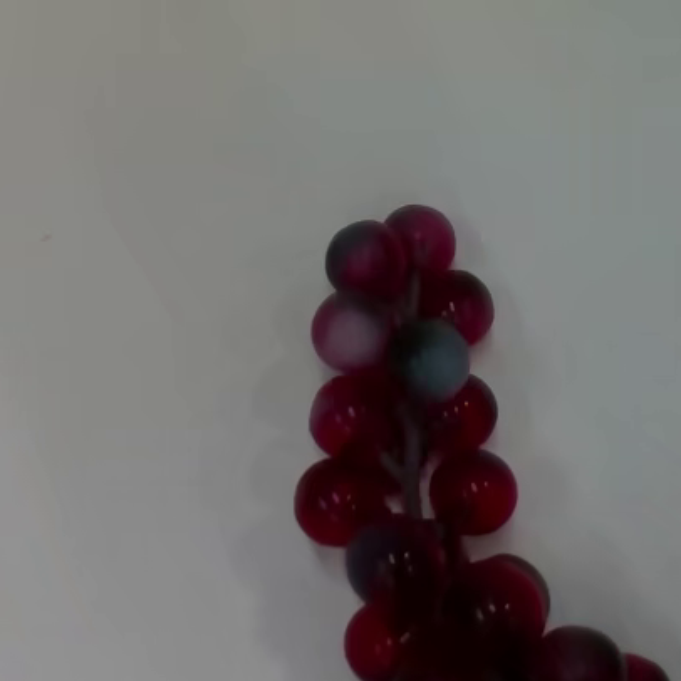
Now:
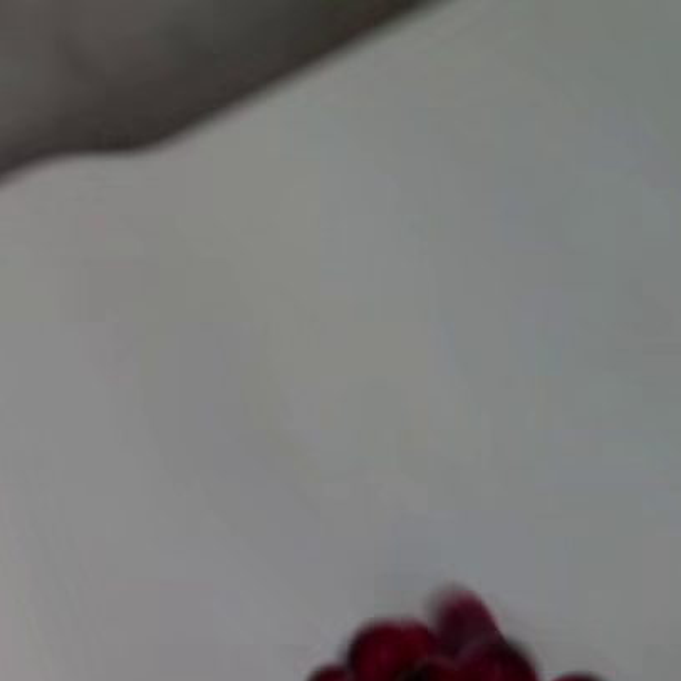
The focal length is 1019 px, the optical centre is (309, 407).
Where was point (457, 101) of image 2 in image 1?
out of view
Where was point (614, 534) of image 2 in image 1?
[625, 132]
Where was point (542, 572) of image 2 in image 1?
[525, 180]
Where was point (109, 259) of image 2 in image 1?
out of view
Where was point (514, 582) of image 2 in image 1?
[487, 192]
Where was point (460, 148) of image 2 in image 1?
out of view
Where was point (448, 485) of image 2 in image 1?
[413, 65]
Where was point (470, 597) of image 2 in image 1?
[428, 210]
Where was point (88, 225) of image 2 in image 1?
out of view
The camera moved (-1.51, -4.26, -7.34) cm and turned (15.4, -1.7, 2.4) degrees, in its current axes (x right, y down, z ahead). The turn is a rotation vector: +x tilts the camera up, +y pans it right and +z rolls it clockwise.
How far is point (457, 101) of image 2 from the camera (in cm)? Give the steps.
Match in image 1: out of view, so can't triangulate
Depth: about 43.5 cm
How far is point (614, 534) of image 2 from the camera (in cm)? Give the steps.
Match in image 1: (625, 132)
Lens distortion: small
Without the rotation = (625, 132) rotated by (-15.4, 1.7, -2.4) degrees = (641, 398)
Parallax in y = 398 - 534 = -136 px
Pixels from centre = 398 - 407 = -9 px
Depth = (focal length * move down - pixels from centre * move ahead) / parallax = (1019 * (-4.26) - (-9) * (-7.34)) / (-136) = (-4340.94 - 66.06) / (-136) = -4407 / (-136) = 32.4 cm
